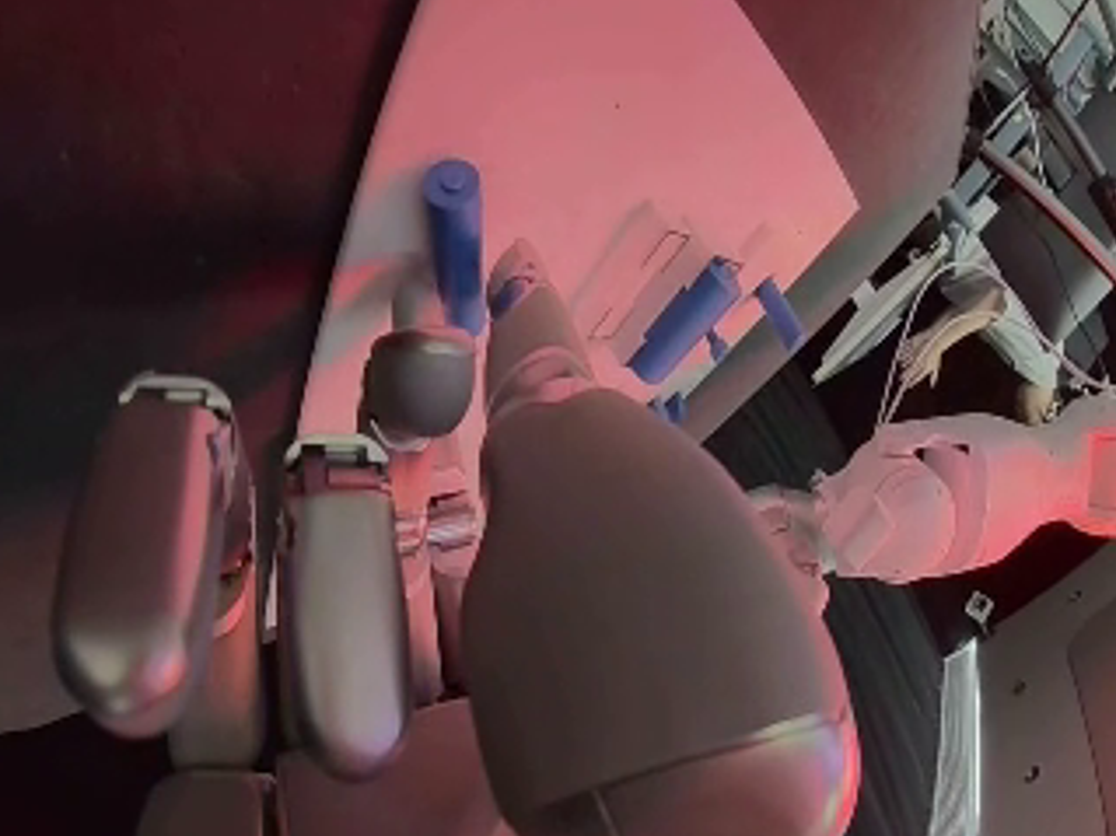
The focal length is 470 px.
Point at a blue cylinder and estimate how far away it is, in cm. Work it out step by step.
Pixel: (711, 295)
Edge pixels: (634, 372), (736, 271)
Span in pixels = √((736 − 634)² + (372 − 271)²) = 144 px
Real span ≈ 6.3 cm
Depth = focal length × real span / span in pixels = 470 × 6.3 / 144 = 20.6 cm
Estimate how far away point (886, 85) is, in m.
0.196
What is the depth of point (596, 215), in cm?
16.0
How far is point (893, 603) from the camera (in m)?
1.789
